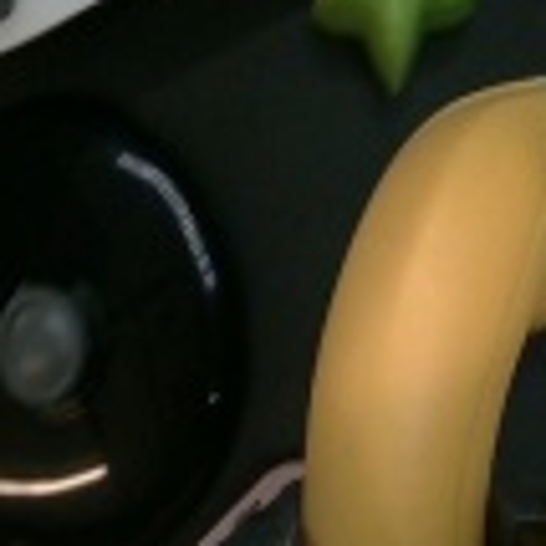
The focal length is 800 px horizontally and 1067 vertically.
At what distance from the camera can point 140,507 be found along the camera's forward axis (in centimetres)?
23.4

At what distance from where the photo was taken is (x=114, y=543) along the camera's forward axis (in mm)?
241

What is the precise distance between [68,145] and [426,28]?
107mm

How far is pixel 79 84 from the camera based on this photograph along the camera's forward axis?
26.2 centimetres

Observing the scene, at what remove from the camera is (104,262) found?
0.23 m

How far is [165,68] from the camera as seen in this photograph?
26.1cm

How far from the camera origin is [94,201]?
0.758 ft

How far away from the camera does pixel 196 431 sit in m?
0.23

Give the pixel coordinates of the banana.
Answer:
(441, 405)

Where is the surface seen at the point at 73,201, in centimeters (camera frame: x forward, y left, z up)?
(23.1, 5.4, 1.4)

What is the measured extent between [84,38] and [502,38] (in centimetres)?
13.0

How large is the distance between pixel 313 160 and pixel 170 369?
0.223 ft

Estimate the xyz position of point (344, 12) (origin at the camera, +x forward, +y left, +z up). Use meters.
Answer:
(0.243, -0.021, 0.057)

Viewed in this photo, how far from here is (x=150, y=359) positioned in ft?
0.75

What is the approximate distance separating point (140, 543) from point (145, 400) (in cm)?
3.7
